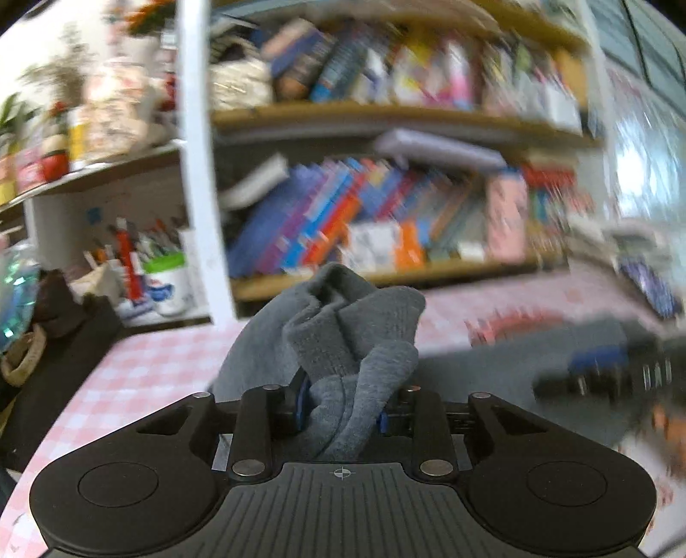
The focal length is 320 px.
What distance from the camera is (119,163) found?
43.1cm

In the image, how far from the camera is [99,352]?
391 mm

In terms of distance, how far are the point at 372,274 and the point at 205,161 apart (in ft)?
1.082

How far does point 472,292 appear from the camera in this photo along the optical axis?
0.540 metres

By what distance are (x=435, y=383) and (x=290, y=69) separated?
0.543 m

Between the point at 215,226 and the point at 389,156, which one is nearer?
the point at 215,226

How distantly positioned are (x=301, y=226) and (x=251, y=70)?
29.2 cm

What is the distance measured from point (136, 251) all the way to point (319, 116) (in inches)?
18.49

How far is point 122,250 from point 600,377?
61.9 centimetres

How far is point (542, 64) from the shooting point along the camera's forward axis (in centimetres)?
53.4

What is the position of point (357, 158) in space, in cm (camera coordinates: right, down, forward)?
(2.6, -25.2, 55.1)

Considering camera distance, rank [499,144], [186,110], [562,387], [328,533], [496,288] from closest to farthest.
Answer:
[328,533], [562,387], [186,110], [496,288], [499,144]

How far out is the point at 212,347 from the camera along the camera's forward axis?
0.417 m

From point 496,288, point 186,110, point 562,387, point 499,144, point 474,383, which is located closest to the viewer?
point 562,387

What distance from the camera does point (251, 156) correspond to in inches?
22.78

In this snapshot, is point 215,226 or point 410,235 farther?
point 410,235

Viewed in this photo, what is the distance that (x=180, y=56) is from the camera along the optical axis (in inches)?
13.45

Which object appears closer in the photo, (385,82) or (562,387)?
(562,387)

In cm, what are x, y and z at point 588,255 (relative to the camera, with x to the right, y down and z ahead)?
(51.9, -8.6, 52.8)

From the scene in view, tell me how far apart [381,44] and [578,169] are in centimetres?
62.5

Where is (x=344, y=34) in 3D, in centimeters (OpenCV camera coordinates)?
(0.1, -49.2, 45.4)

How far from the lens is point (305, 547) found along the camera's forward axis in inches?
1.53

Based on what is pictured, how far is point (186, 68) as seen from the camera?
35.1 cm
